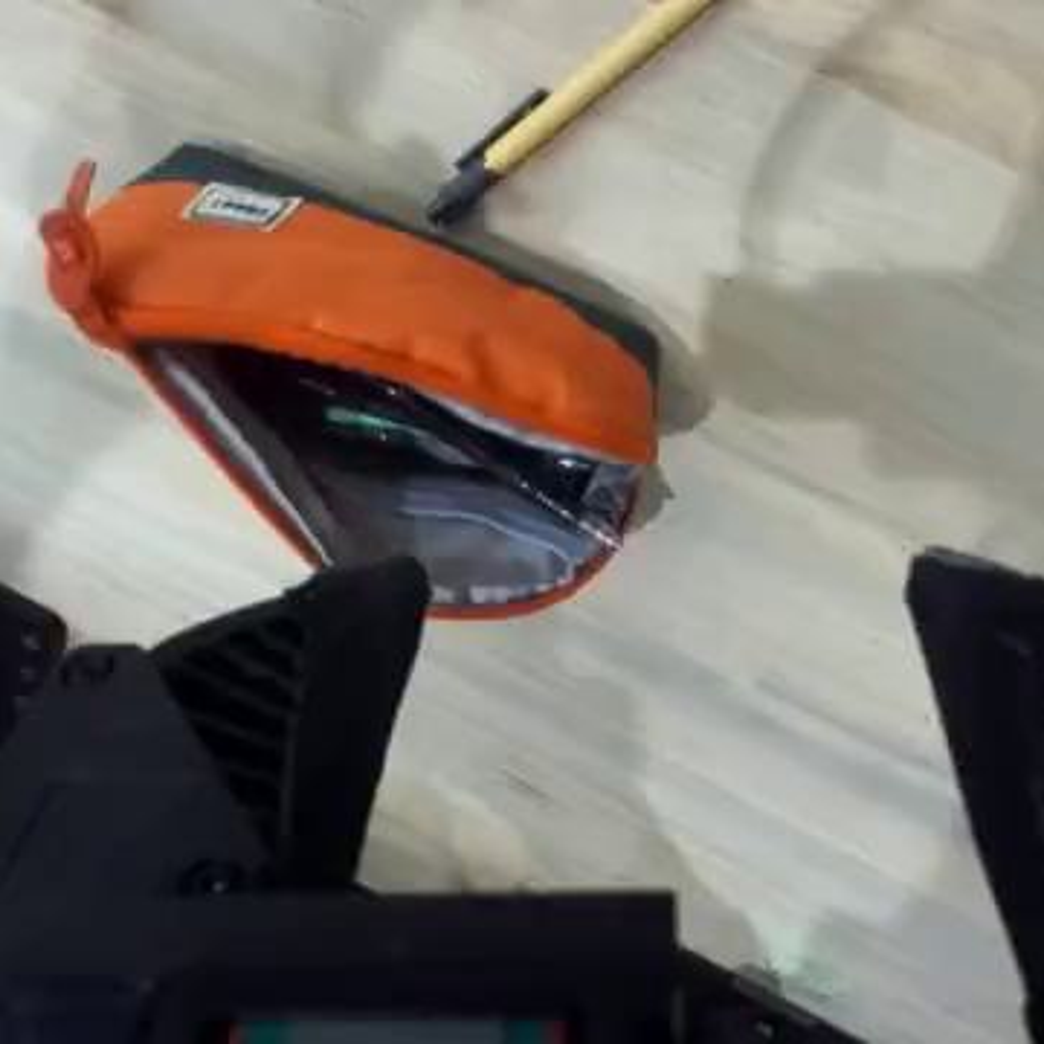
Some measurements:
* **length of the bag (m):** 0.208
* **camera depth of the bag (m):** 0.332
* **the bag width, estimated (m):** 0.113
